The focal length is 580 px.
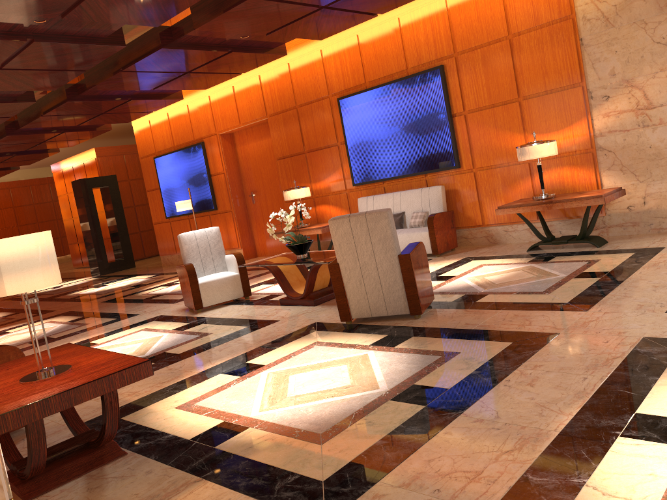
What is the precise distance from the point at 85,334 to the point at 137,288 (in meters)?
3.63

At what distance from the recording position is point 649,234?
21.8 ft

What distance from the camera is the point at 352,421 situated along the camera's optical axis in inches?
119

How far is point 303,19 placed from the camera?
707cm

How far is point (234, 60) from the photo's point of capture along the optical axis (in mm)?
8534

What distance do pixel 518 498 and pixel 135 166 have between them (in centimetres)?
1720

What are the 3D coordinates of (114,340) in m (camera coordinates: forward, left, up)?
(6.27, 2.38, -1.23)

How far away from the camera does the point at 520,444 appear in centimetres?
248

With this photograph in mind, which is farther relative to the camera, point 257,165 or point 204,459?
point 257,165

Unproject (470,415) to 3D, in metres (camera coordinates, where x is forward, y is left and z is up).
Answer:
(2.84, -0.67, -0.93)

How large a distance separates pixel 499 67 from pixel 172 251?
899cm

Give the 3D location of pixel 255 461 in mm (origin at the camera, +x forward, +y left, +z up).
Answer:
(2768, 373, -1127)

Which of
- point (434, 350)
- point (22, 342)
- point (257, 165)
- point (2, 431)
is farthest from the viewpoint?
point (257, 165)

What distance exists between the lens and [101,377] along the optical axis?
276 cm

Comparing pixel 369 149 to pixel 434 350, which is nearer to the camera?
pixel 434 350

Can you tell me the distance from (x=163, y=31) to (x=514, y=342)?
18.9 ft

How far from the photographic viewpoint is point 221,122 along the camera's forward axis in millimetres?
11574

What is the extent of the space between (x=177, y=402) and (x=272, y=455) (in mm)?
1287

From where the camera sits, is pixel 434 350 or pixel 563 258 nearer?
pixel 434 350

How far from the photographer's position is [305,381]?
3780mm

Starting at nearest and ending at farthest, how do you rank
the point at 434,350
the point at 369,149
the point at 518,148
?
1. the point at 434,350
2. the point at 518,148
3. the point at 369,149

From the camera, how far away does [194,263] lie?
7.35m

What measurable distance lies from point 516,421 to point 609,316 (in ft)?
5.54
